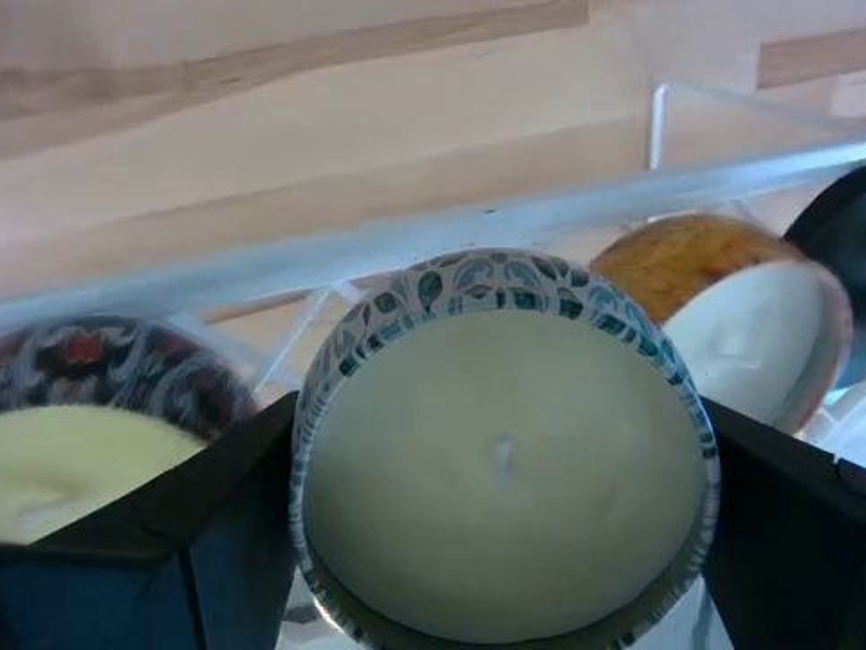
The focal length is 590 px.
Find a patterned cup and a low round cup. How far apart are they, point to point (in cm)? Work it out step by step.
Patterned cup: at (428, 369), depth ≈ 8.6 cm
Low round cup: at (747, 306), depth ≈ 12.9 cm
Offset across the image ≈ 7.0 cm
Depth offset = 12.9 − 8.6 = 4.3 cm
Total distance = √(offset across the image² + depth offset²) = √(7.0² + 4.3²) = 8.2 cm
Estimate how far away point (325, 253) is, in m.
0.119
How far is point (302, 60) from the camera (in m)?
0.235
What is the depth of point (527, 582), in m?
0.094
